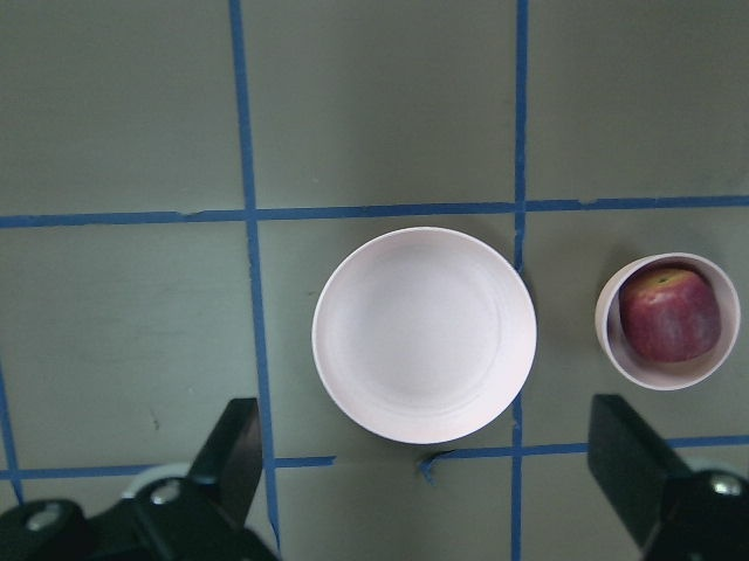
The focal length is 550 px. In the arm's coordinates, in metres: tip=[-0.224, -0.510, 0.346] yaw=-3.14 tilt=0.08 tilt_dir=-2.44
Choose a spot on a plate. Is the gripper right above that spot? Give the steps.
Plate: pixel (424, 337)
Where the gripper would land: (382, 265)
Offset right in the picture: about 0.037 m
Offset up in the picture: about -0.069 m
Picture right, in the arm's axes = (cos(yaw), sin(yaw)) = (cos(-3.14), sin(-3.14)) = (-1.000, -0.002)
Picture up, in the arm's axes = (-sin(yaw), cos(yaw)) = (0.002, -1.000)
Move = offset right * picture right + offset up * picture up = 0.037 * (-1.000, -0.002) + (-0.069) * (0.002, -1.000) = (-0.037, 0.069) m
Goal = tip + move = (-0.224, -0.510) + (-0.037, 0.069) = (-0.261, -0.441) m
Distance to move = sqrt((-0.037)^2 + 0.069^2) = 0.078 m
Lined up (within 0.02 m)? 0.078 >= 0.02, so no
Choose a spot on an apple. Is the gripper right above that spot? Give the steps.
Apple: pixel (670, 314)
Where the gripper would land: (382, 265)
Offset right in the picture: about 0.233 m
Offset up in the picture: about -0.039 m
Picture right, in the arm's axes = (cos(yaw), sin(yaw)) = (cos(-3.14), sin(-3.14)) = (-1.000, -0.002)
Picture up, in the arm's axes = (-sin(yaw), cos(yaw)) = (0.002, -1.000)
Move = offset right * picture right + offset up * picture up = 0.233 * (-1.000, -0.002) + (-0.039) * (0.002, -1.000) = (-0.233, 0.039) m
Goal = tip + move = (-0.224, -0.510) + (-0.233, 0.039) = (-0.457, -0.471) m
Distance to move = sqrt((-0.233)^2 + 0.039^2) = 0.236 m
Lined up (within 0.02 m)? 0.236 >= 0.02, so no
